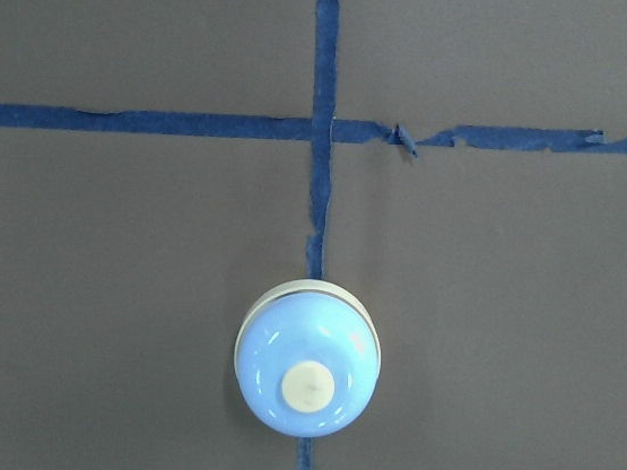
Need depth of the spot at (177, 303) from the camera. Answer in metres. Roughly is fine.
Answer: 0.24 metres
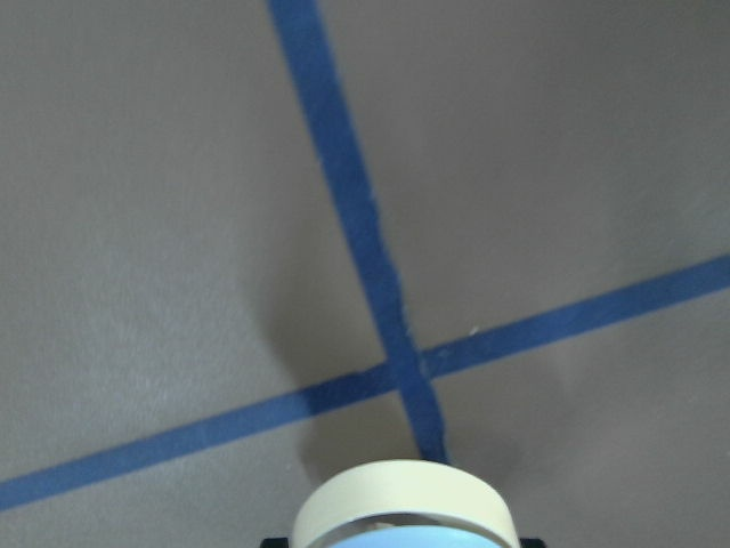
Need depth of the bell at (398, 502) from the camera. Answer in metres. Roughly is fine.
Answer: 0.12 metres
